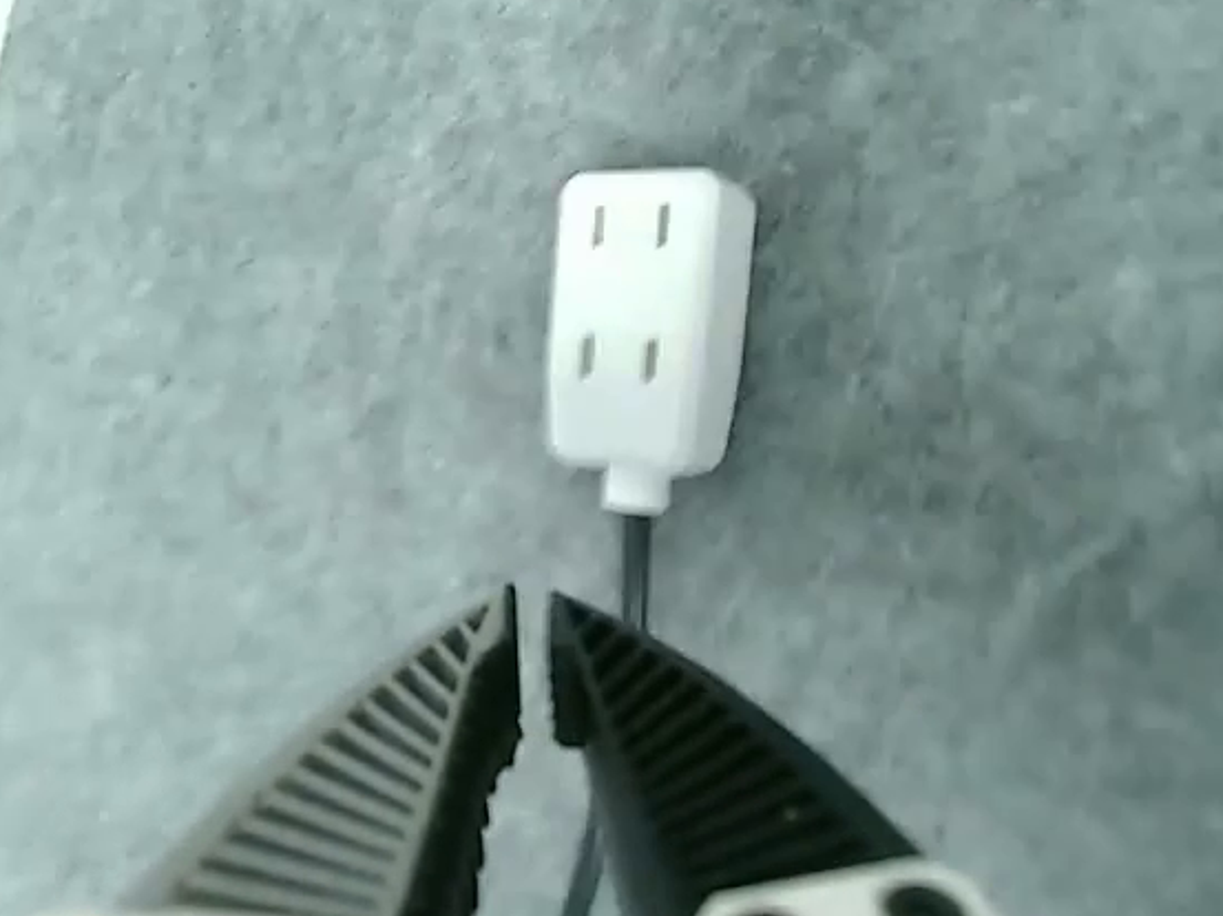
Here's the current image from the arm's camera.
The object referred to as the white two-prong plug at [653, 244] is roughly 2.4 in long.
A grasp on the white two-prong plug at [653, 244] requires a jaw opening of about 1.4 in.
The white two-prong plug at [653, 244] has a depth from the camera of 7.0 in.
